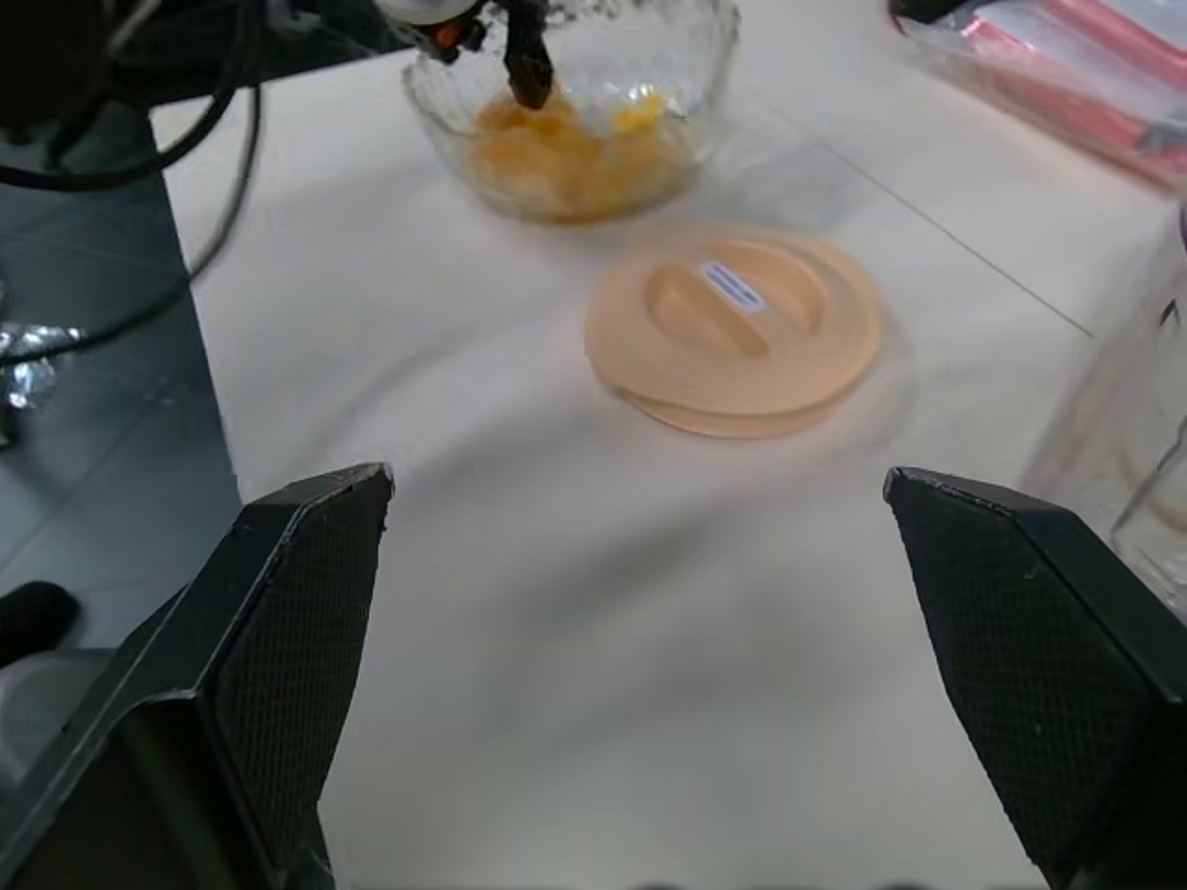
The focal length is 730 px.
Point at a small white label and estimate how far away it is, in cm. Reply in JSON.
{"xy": [739, 295], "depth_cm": 32.8}
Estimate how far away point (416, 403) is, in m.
0.326
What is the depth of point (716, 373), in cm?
30.6
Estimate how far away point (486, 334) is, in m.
0.354
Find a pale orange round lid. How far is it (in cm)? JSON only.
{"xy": [731, 332], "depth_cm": 32.0}
